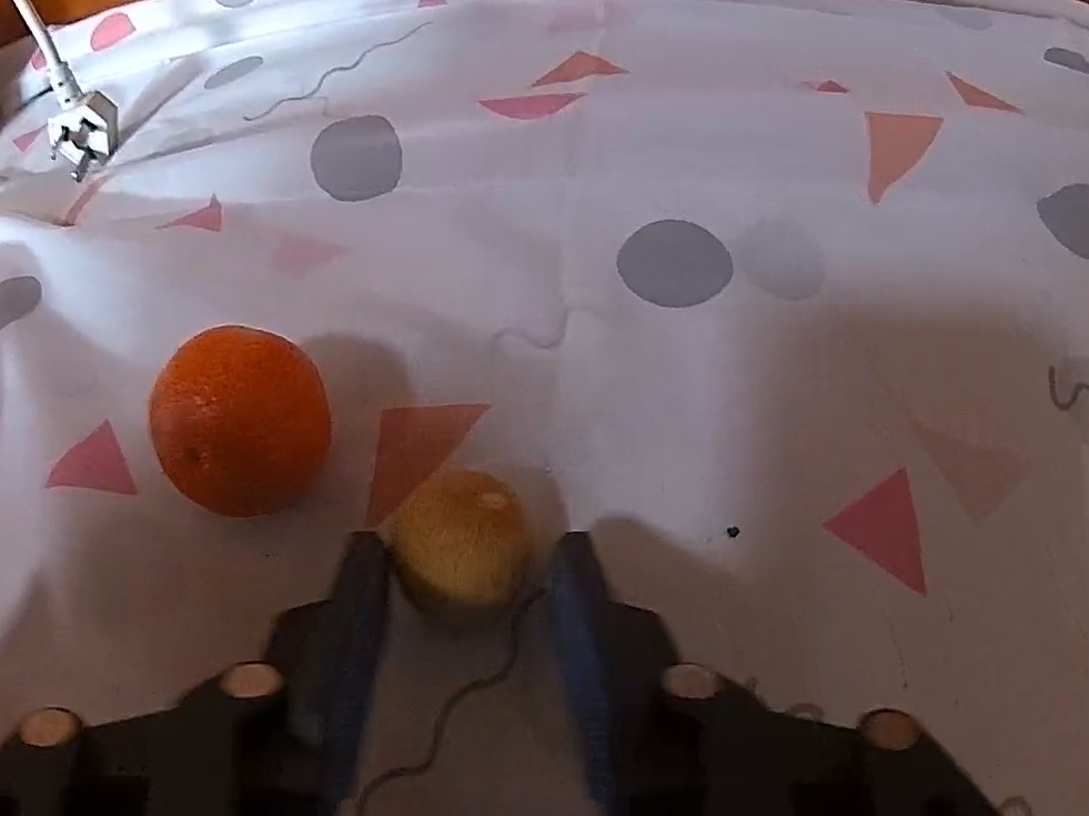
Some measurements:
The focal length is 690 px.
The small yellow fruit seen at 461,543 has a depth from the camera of 4.3 in.
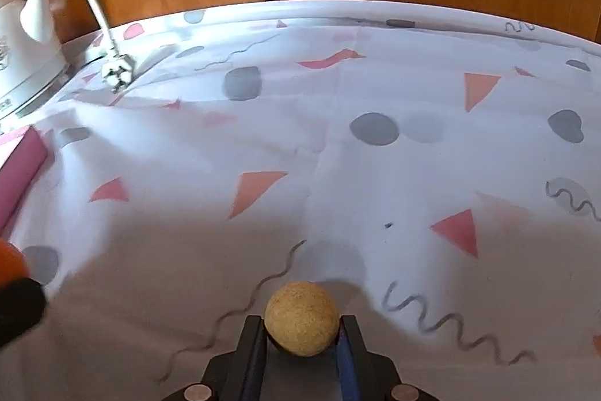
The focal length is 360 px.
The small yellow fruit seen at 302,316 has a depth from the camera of 4.3 in.
